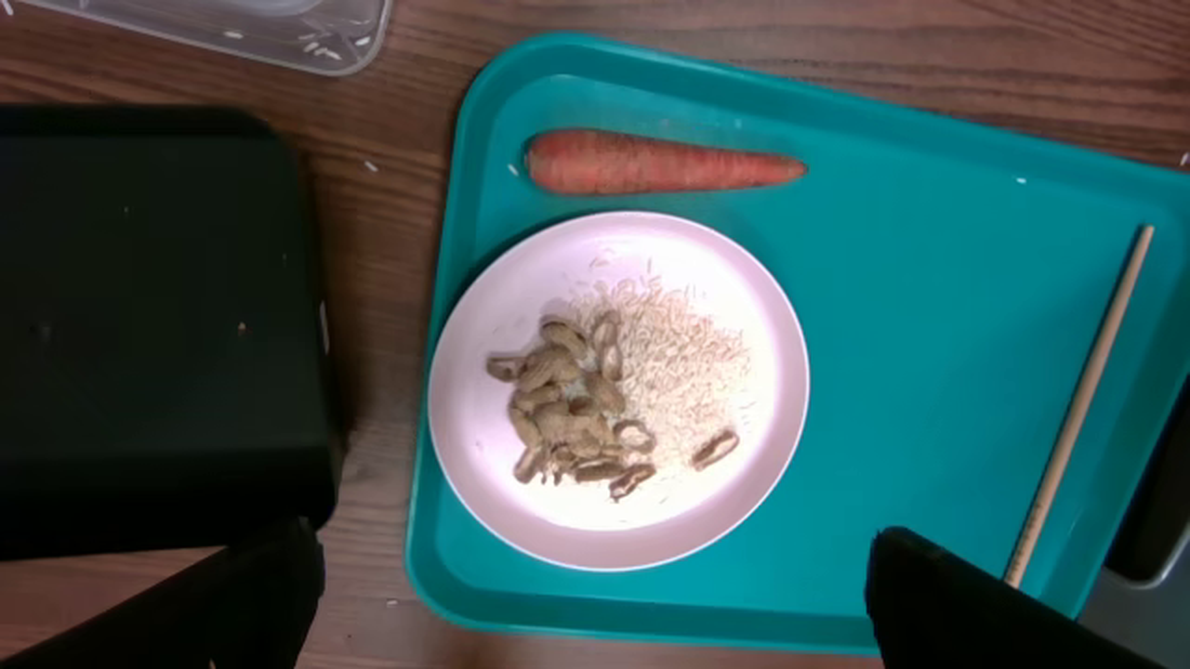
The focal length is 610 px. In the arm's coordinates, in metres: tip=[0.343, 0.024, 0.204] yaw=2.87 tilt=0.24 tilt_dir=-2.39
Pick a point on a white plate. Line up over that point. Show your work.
White plate: pixel (577, 530)
Going straight down, the gripper lands at: (543, 302)
Error right in the image ≈ 0.017 m
Error up in the image ≈ -0.125 m
Image right, in the arm's axes = (cos(yaw), sin(yaw)) = (cos(2.87), sin(2.87)) = (-0.963, 0.268)
Image up, in the arm's axes = (-sin(yaw), cos(yaw)) = (-0.268, -0.963)
Move = error right × image right + error up × image up = 0.017 × (-0.963, 0.268) + (-0.125) × (-0.268, -0.963) = (0.017, 0.125) m
Goal = tip + move = (0.343, 0.024) + (0.017, 0.125) = (0.360, 0.149) m
Length of the move = √(0.017² + 0.125²) = 0.126 m
Lined up to begin with (within 0.02 m)? 0.126 ≥ 0.02, so no
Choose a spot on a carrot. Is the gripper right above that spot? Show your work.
Carrot: pixel (584, 160)
Going straight down, the gripper lands at: (543, 302)
Error right in the image ≈ 0.017 m
Error up in the image ≈ 0.065 m
Image right, in the arm's axes = (cos(yaw), sin(yaw)) = (cos(2.87), sin(2.87)) = (-0.963, 0.268)
Image up, in the arm's axes = (-sin(yaw), cos(yaw)) = (-0.268, -0.963)
Move = error right × image right + error up × image up = 0.017 × (-0.963, 0.268) + 0.065 × (-0.268, -0.963) = (-0.034, -0.058) m
Goal = tip + move = (0.343, 0.024) + (-0.034, -0.058) = (0.309, -0.034) m
Length of the move = √((-0.034)² + (-0.058)²) = 0.067 m
Lined up (within 0.02 m)? 0.067 ≥ 0.02, so no
